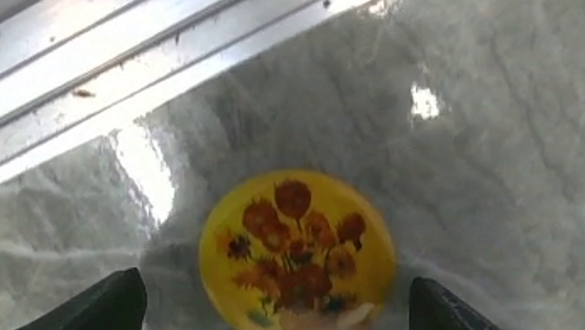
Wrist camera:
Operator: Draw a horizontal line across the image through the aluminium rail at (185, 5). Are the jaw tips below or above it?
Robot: The jaw tips appear below the aluminium rail at (185, 5) in the image.
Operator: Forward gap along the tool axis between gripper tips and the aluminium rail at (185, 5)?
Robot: Approx. 4.6 centimeters.
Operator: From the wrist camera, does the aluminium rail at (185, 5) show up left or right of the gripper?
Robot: Left for the aluminium rail at (185, 5).
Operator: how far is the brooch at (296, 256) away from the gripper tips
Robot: 1.1 centimeters from the fingertips.
